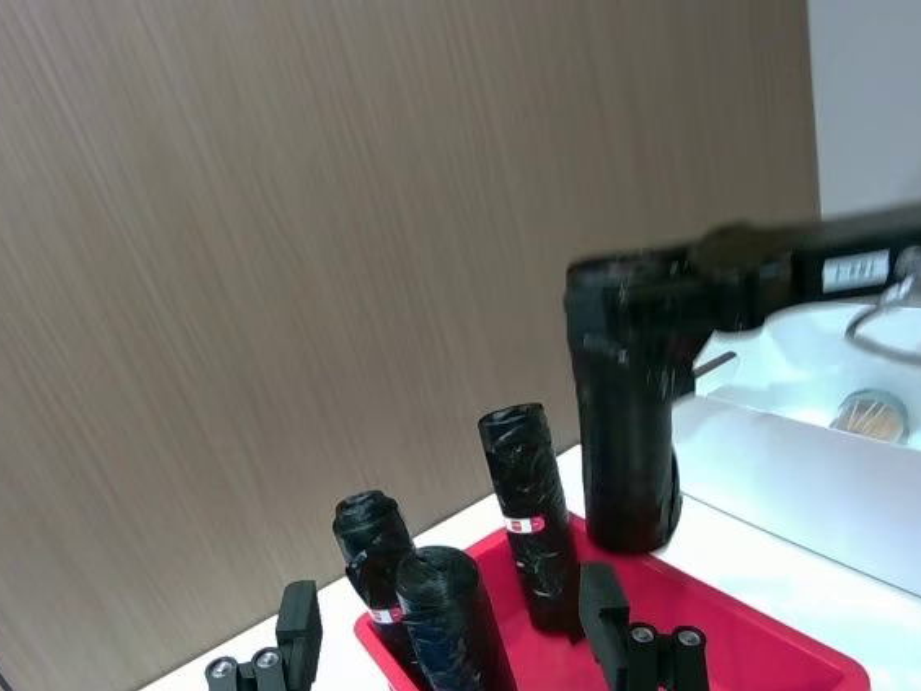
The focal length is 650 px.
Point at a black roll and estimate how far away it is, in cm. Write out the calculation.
Position in the image: (450, 623)
Endpoints: (415, 654), (496, 627)
Apparent span = √((496 − 415)² + (654 − 627)²) = 85 px
Actual span ≈ 4.0 cm
Depth = focal length × actual span / apparent span = 650 × 4.0 / 85 = 30.6 cm
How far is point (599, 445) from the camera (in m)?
0.325
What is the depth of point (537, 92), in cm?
60.4
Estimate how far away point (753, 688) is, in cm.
34.6
